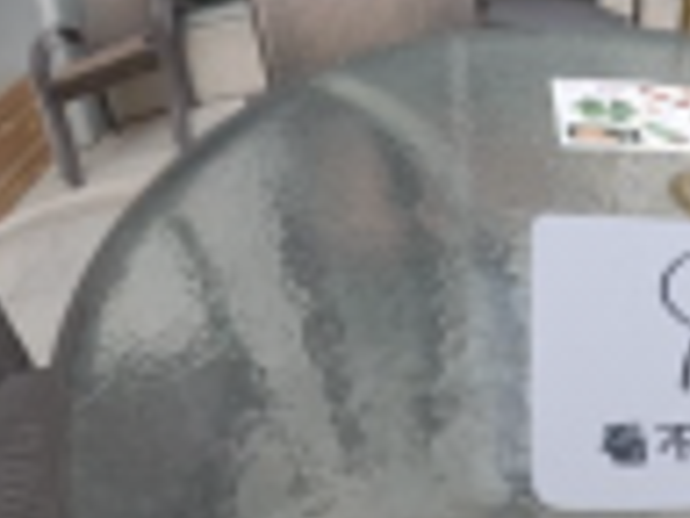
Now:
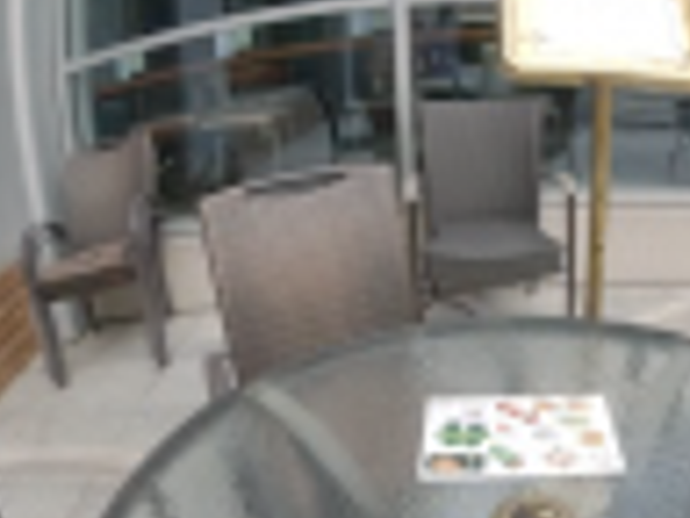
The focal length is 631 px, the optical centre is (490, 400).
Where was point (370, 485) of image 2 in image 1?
[494, 152]
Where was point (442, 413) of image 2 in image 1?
[572, 90]
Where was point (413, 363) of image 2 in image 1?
[516, 58]
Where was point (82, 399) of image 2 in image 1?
[100, 197]
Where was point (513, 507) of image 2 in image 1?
out of view
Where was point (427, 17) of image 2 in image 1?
out of view
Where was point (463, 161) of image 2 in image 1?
out of view
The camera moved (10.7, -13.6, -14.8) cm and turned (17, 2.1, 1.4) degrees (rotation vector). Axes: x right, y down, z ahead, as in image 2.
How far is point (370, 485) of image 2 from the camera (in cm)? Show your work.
Same point in image 1: (494, 152)
Lens distortion: too large to triangulate
Estimated depth ≈ 63.9 cm
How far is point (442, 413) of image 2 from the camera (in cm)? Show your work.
Same point in image 1: (572, 90)
Lens distortion: too large to triangulate
Estimated depth ≈ 75.5 cm
